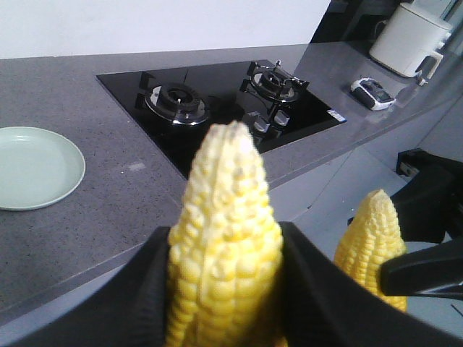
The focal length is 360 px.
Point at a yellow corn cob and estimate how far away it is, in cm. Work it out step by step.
Pixel: (372, 241)
Endpoints: (336, 250), (406, 250)
Size in pixels = 406 − 336 = 70 px
Physical size ≈ 4.1 cm
Depth = focal length × physical size / size in pixels = 360 × 4.1 / 70 = 21.1 cm
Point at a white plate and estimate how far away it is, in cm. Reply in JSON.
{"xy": [42, 165], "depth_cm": 63.8}
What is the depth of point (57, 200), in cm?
58.2
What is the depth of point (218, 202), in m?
0.094
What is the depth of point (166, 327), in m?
0.101
